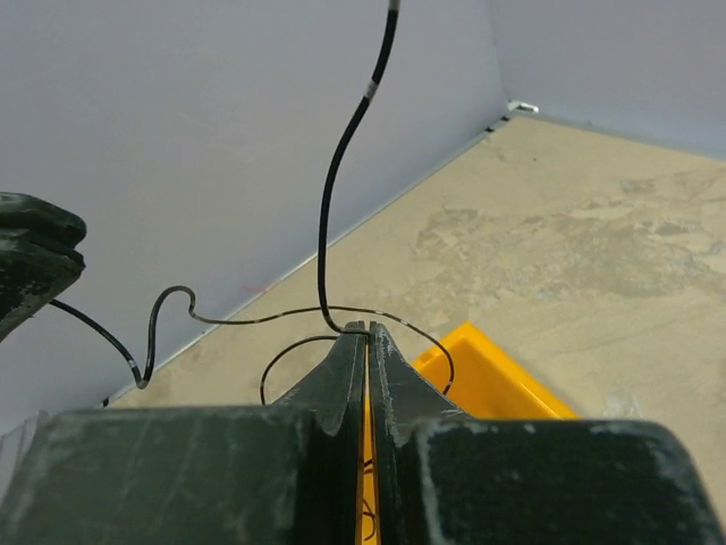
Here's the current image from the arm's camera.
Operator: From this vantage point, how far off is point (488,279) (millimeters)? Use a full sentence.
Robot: The range from the camera to point (488,279) is 399 millimeters.
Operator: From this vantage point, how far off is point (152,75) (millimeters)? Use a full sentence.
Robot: The range from the camera to point (152,75) is 431 millimeters.
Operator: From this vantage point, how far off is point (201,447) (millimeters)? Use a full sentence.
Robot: The range from the camera to point (201,447) is 32 millimeters.
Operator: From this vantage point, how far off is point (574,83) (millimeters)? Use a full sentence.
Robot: The range from the camera to point (574,83) is 523 millimeters.
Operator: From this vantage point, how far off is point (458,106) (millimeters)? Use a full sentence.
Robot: The range from the camera to point (458,106) is 613 millimeters.
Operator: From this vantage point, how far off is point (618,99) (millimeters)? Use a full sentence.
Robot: The range from the camera to point (618,99) is 484 millimeters.
